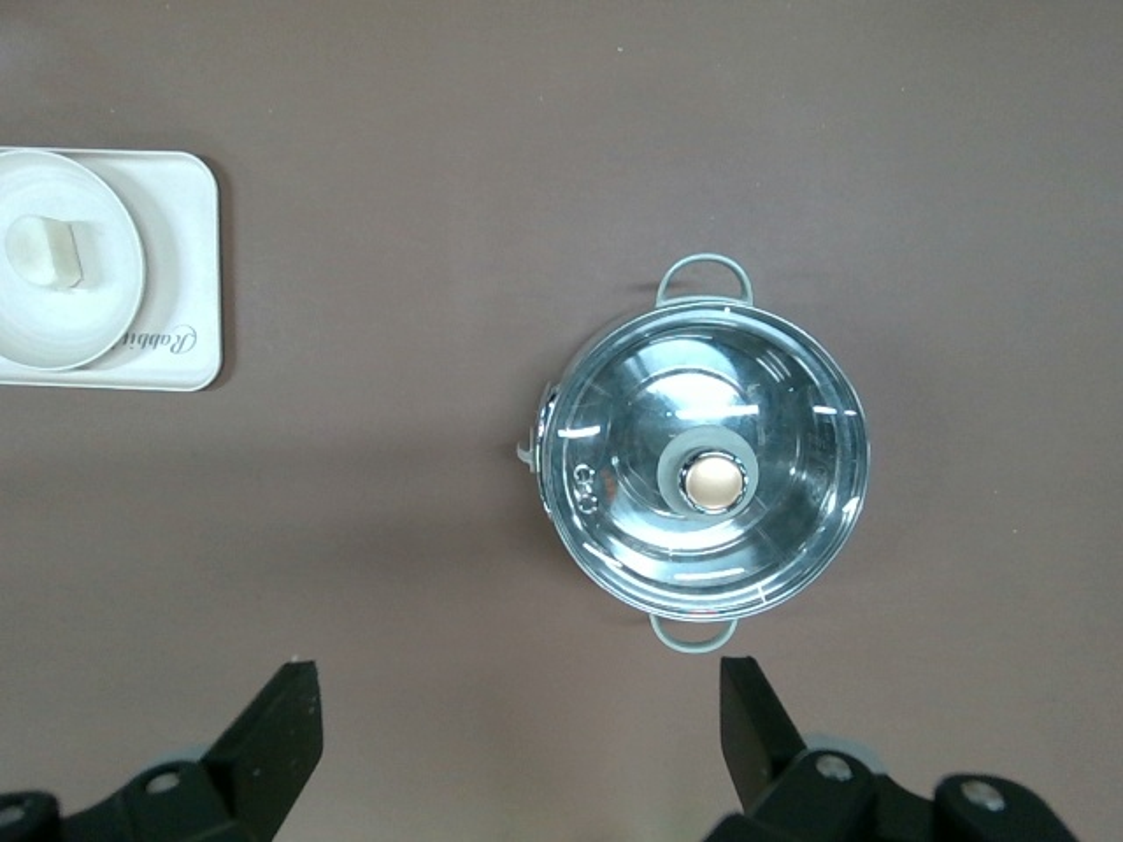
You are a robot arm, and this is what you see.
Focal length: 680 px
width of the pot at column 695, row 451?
0.242 m
